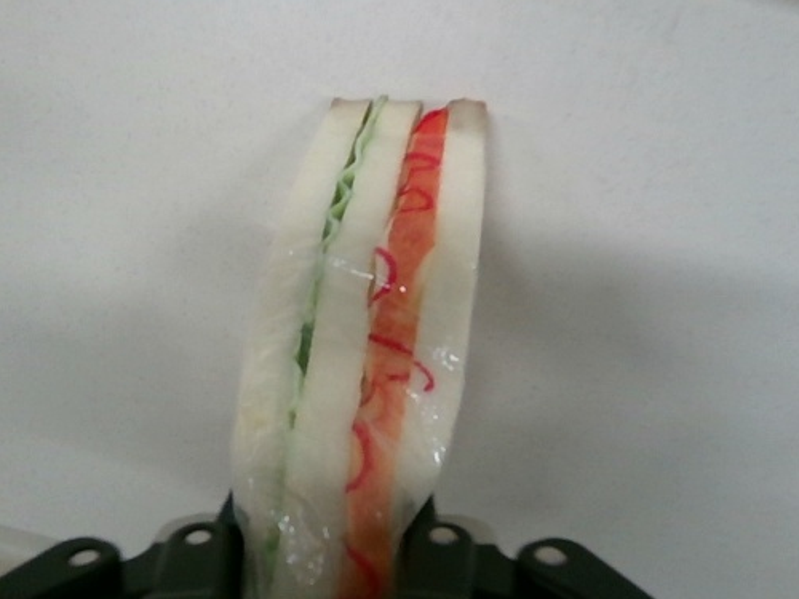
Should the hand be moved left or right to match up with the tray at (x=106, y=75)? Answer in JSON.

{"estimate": "left"}

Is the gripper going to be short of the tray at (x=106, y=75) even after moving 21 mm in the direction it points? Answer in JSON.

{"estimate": true}

